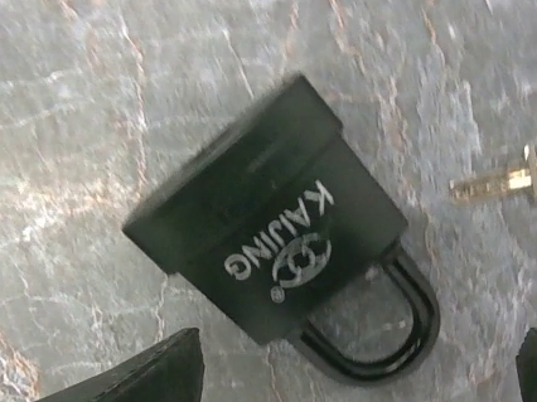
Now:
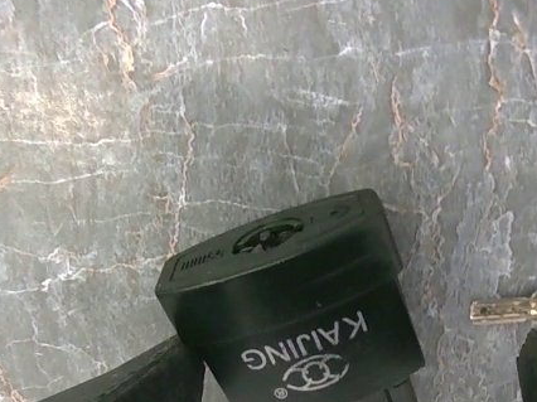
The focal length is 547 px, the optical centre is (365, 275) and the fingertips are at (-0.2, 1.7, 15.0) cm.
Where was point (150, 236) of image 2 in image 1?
[118, 166]
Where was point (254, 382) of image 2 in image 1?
[247, 292]
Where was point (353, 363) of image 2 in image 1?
[334, 239]
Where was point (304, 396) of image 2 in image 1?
[300, 295]
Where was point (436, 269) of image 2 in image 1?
[406, 155]
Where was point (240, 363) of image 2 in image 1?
[227, 277]
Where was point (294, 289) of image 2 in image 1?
[244, 175]
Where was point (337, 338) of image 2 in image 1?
[307, 217]
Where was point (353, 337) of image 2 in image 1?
[323, 211]
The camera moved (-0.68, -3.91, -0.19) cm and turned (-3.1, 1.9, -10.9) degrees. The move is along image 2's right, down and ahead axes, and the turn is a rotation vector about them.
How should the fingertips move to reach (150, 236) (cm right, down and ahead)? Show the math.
Match in image 1: (118, 166)
Lens distortion: small
With the camera's turn undone = (118, 166) rotated by (3.1, -1.9, 10.9) degrees = (121, 85)
Disparity in y = 85 - 236 = -151 px
Pixels from centre = 85 - 275 = -190 px
Depth = (focal length * move down - pixels from centre * move ahead) / disparity = (547 * (-3.91) - (-190) * (-0.19)) / (-151) = (-2138.77 - 36.1) / (-151) = -2174.87 / (-151) = 14.4 cm
Right of the camera = (x - centre x) * depth / focal length = (150 - 365) * 14.4 / 547 = -5.7 cm
Down from the camera = (y - centre y) * depth / focal length = (236 - 275) * 14.4 / 547 = -1.0 cm
From the fingertips = (right, down, depth) - fingertips = (-5.7, -1.0, 14.4) - (-0.2, 1.7, 15.0) = (-5.5, -2.7, -0.6) cm
Would the fingertips close on that exact spot? no
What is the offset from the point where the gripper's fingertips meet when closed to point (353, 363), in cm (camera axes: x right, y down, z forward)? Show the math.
Match in image 1: (334, 239)
Lens distortion: small
With the camera's turn undone = (334, 239) rotated by (3.1, -1.9, 10.9) degrees = (326, 202)
Disparity in y = 202 - 363 = -161 px
Pixels from centre = 202 - 275 = -73 px
Depth = (focal length * move down - pixels from centre * move ahead) / disparity = (547 * (-3.91) - (-73) * (-0.19)) / (-161) = (-2138.77 - 13.87) / (-161) = -2152.64 / (-161) = 13.4 cm
Right of the camera = (x - centre x) * depth / focal length = (353 - 365) * 13.4 / 547 = -0.3 cm
Down from the camera = (y - centre y) * depth / focal length = (363 - 275) * 13.4 / 547 = 2.2 cm
From the fingertips = (right, down, depth) - fingertips = (-0.3, 2.2, 13.4) - (-0.2, 1.7, 15.0) = (-0.1, 0.5, -1.6) cm
Would the fingertips close on that exact spot? yes
